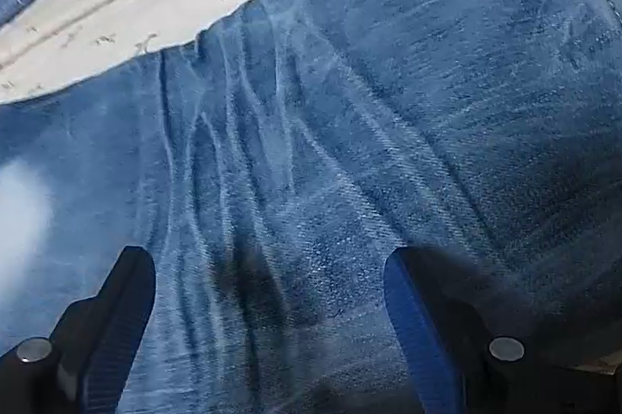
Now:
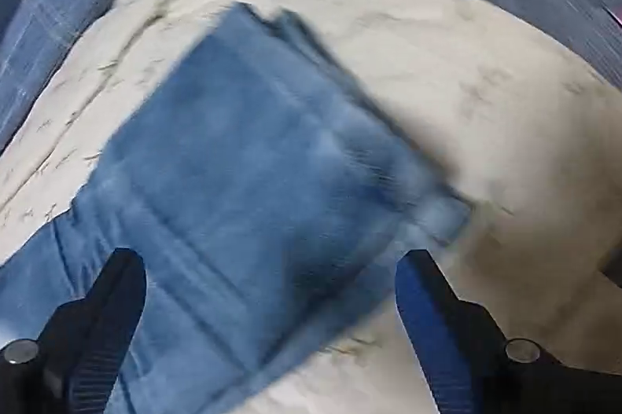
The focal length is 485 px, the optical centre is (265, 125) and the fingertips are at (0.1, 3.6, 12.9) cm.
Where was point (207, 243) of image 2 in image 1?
[457, 146]
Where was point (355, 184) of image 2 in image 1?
out of view
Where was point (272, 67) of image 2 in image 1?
out of view
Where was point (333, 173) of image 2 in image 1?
out of view
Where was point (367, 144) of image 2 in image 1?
out of view
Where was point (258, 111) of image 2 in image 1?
out of view
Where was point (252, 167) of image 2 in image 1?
[537, 67]
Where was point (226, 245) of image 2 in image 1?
[488, 159]
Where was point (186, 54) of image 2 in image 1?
out of view
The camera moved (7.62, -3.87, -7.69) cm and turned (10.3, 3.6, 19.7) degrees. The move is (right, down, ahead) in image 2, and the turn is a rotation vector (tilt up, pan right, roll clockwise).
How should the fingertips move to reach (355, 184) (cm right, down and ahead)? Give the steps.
Same point in image 1: out of view, so can't triangulate
Estimated depth ≈ 18.3 cm
Right of the camera = (x − centre x) × depth / focal length = (355 − 265) × 18.3 / 485 = 3.4 cm
Down from the camera = (y − centre y) × depth / focal length = (184 − 125) × 18.3 / 485 = 2.2 cm
From the fingertips = (right, down, depth) − fingertips = (3.4, 2.2, 18.3) − (0.1, 3.6, 12.9) = (3.3, -1.4, 5.4) cm
Between the fingers? no
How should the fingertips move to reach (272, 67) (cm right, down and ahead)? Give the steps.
Same point in image 1: out of view, so can't triangulate
Estimated depth ≈ 22.7 cm
Right of the camera = (x − centre x) × depth / focal length = (272 − 265) × 22.7 / 485 = 0.3 cm
Down from the camera = (y − centre y) × depth / focal length = (67 − 125) × 22.7 / 485 = -2.7 cm
From the fingertips = (right, down, depth) − fingertips = (0.3, -2.7, 22.7) − (0.1, 3.6, 12.9) = (0.2, -6.3, 9.8) cm
Between the fingers? no
